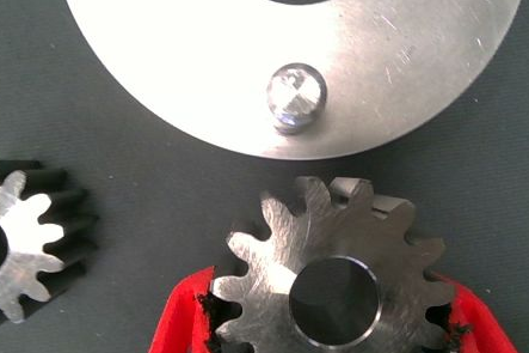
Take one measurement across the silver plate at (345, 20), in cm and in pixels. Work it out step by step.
True size ≈ 12.8 cm
Endpoints: (77, 20), (511, 20)
Size in pixels = 511 - 77 = 434 px
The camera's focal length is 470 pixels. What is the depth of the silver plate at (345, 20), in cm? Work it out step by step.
Depth = focal length · true size / size in pixels = 470 · 12.8 / 434 = 13.9 cm
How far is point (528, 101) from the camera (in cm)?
14.7
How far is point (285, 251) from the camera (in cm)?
7.9
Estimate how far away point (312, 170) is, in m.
0.145
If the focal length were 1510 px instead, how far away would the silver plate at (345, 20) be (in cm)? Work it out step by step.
Depth = focal length · true size / size in pixels = 1510 · 12.8 / 434 = 44.5 cm
